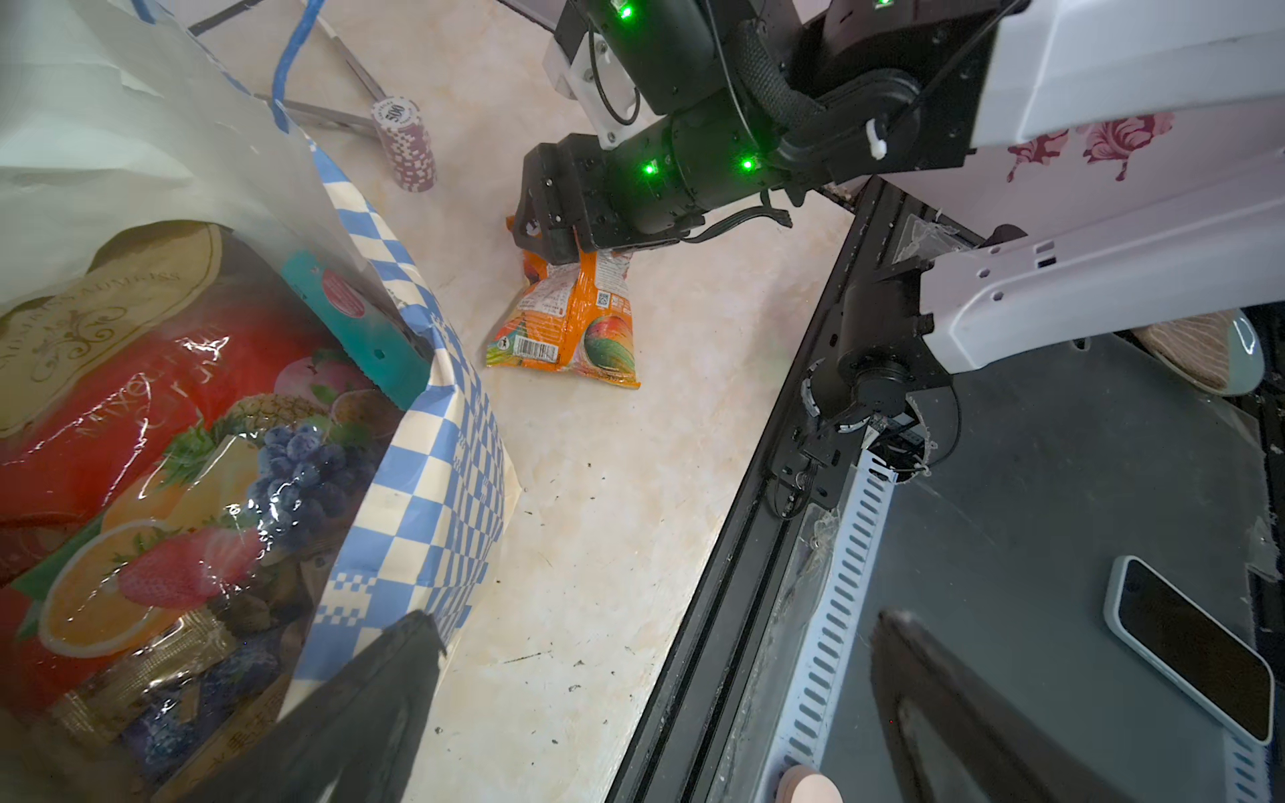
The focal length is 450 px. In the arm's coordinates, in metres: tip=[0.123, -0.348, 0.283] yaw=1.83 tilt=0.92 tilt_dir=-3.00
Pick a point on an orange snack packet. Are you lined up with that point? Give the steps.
Orange snack packet: at (569, 327)
Going straight down, the gripper lands at: (586, 620)
Offset right in the image ≈ -0.027 m
Offset up in the image ≈ 0.199 m
Image right, in the arm's axes = (cos(yaw), sin(yaw)) = (cos(1.83), sin(1.83)) = (-0.256, 0.967)
Image up, in the arm's axes = (-sin(yaw), cos(yaw)) = (-0.967, -0.256)
Move = offset right × image right + offset up × image up = -0.027 × (-0.256, 0.967) + 0.199 × (-0.967, -0.256) = (-0.186, -0.077) m
New position = tip + move = (0.123, -0.348) + (-0.186, -0.077) = (-0.063, -0.425) m
Distance to move = √((-0.186)² + (-0.077)²) = 0.201 m
Lined up (within 0.02 m)? 0.201 ≥ 0.02, so no
